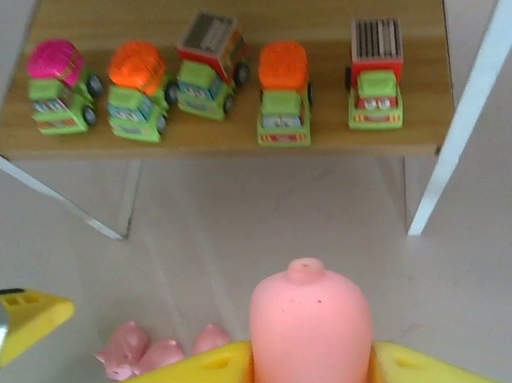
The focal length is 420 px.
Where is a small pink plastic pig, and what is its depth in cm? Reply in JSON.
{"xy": [212, 337], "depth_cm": 34.0}
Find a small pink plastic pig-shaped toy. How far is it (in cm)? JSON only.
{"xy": [125, 347], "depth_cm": 34.3}
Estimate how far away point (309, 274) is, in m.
0.096
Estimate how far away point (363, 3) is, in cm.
27.1
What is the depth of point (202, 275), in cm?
38.5
